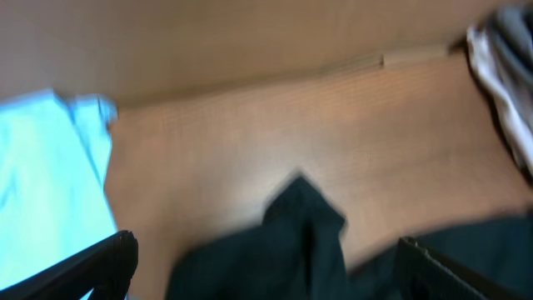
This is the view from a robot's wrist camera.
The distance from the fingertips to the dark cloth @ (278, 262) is 24.7 centimeters.
